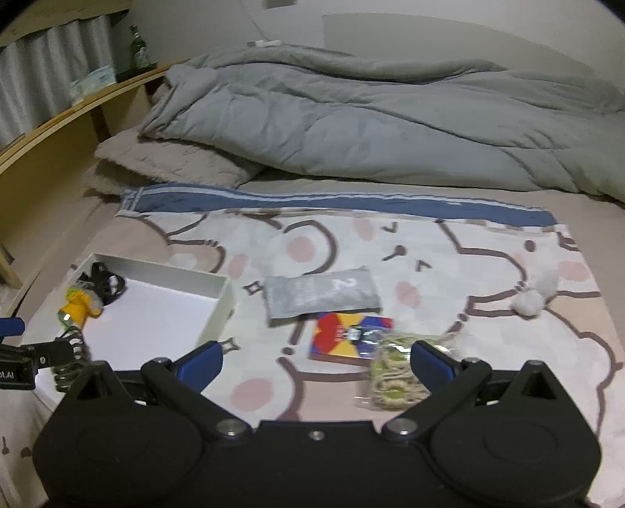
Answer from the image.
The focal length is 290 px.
depth of the point at (x=480, y=296)
Give it in cm.
35.9 centimeters

Does the gap between the lens and the point at (x=260, y=163) exceed 100 centimeters? Return a boolean.
false

what's the real distance the point at (x=122, y=79) to the point at (x=510, y=364)
Give it in cm.
122.7 centimeters

What's the camera's distance to the point at (x=510, y=364) in cm?
28.3 centimeters

distance from camera to the point at (x=540, y=368) in cm?
7.0 centimeters

What is the distance between the camera and the point at (x=556, y=250) in cm?
38.2 centimeters

Compute the depth of the point at (x=122, y=79) in camera coordinates. Give it in cm.
64.8 centimeters

